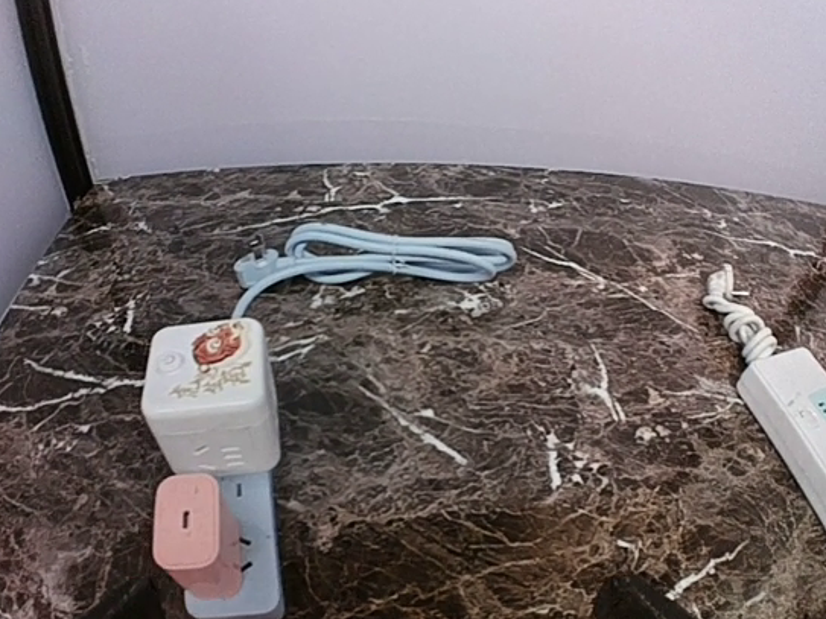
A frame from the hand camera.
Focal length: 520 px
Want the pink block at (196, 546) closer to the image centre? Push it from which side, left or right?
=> left
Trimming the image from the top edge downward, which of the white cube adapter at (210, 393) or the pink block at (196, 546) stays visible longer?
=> the pink block
